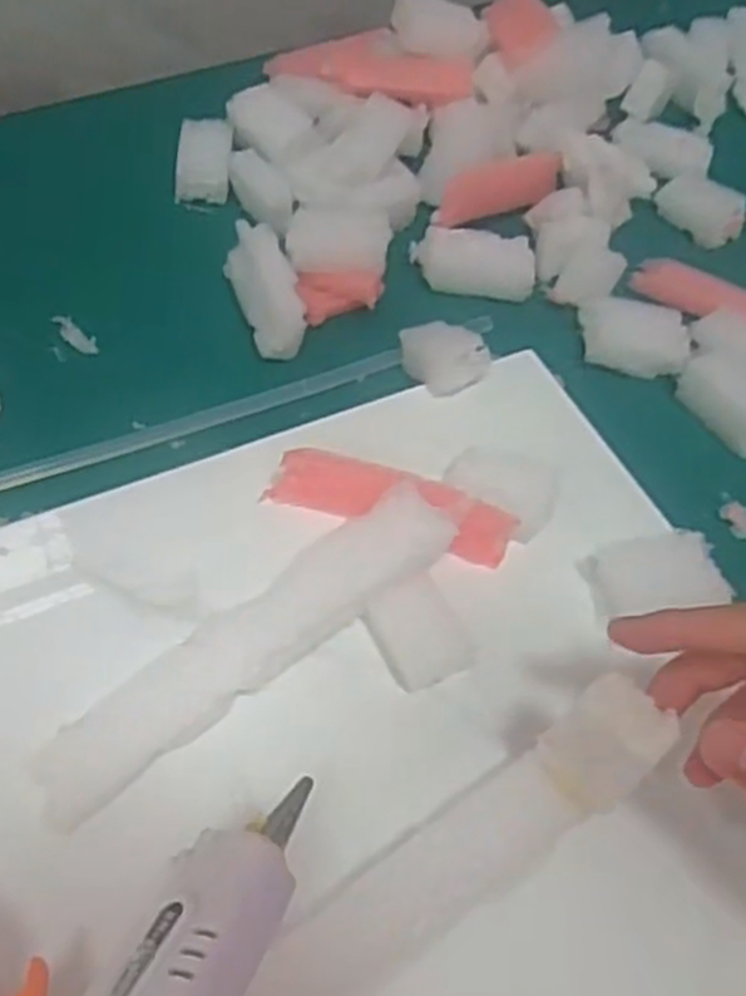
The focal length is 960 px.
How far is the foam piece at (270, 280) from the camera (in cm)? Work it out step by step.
Endpoints: (236, 220), (296, 355)
Real span ≈ 7.0 cm
Span in the image = √((296 - 236)² + (355 - 220)²) = 148 px
Distance from the camera = focal length × real span / span in the image = 960 × 7.0 / 148 = 45.4 cm
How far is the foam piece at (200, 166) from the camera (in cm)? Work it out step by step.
Endpoints: (207, 118), (199, 202)
Real span ≈ 4.6 cm
Span in the image = √((207 - 199)² + (202 - 118)²) = 84 px
Distance from the camera = focal length × real span / span in the image = 960 × 4.6 / 84 = 52.6 cm
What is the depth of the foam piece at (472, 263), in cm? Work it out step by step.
Endpoints: (410, 255), (535, 270)
Real span ≈ 6.3 cm
Span in the image = √((535 - 410)² + (270 - 255)²) = 126 px
Distance from the camera = focal length × real span / span in the image = 960 × 6.3 / 126 = 48.0 cm
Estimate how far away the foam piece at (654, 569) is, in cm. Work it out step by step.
Endpoints: (583, 579), (713, 561)
Real span ≈ 5.1 cm
Span in the image = √((713 - 583)² + (579 - 561)²) = 131 px
Distance from the camera = focal length × real span / span in the image = 960 × 5.1 / 131 = 37.4 cm
